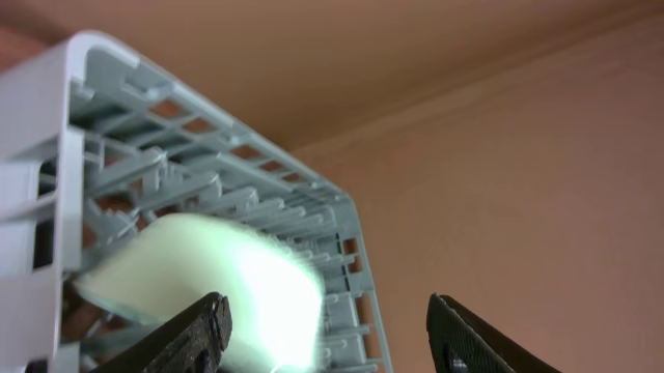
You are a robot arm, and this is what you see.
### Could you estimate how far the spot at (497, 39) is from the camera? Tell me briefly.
Along the camera's viewing axis, the spot at (497, 39) is 0.453 m out.

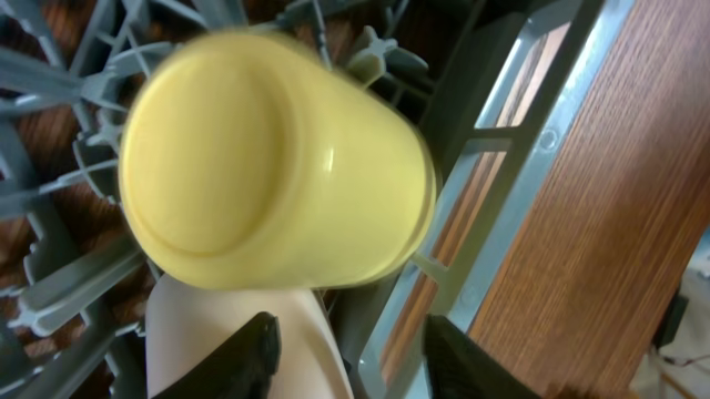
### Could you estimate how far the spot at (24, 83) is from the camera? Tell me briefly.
Along the camera's viewing axis, the spot at (24, 83) is 0.148 m out.

